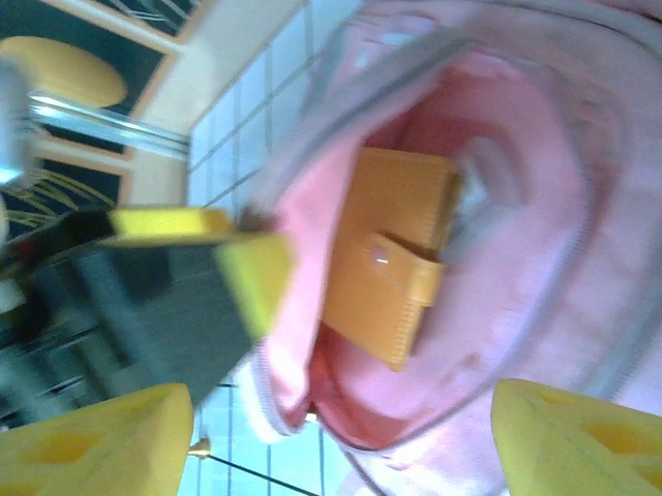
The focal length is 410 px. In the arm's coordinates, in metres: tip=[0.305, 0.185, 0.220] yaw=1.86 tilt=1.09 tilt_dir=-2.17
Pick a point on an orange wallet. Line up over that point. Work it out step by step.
Orange wallet: pixel (398, 248)
Where the gripper would land: (635, 382)
Gap right in the picture ≈ -0.051 m
Gap up in the picture ≈ 0.065 m
Picture right, in the arm's axes = (cos(yaw), sin(yaw)) = (cos(1.86), sin(1.86)) = (-0.285, 0.958)
Picture up, in the arm's axes = (-sin(yaw), cos(yaw)) = (-0.958, -0.285)
Move = gap right × picture right + gap up × picture up = -0.051 × (-0.285, 0.958) + 0.065 × (-0.958, -0.285) = (-0.048, -0.067) m
Target = tip + move = (0.305, 0.185) + (-0.048, -0.067) = (0.257, 0.118) m
Length of the move = √((-0.048)² + (-0.067)²) = 0.082 m
Lined up before moving (within 0.02 m)? 0.082 ≥ 0.02, so no
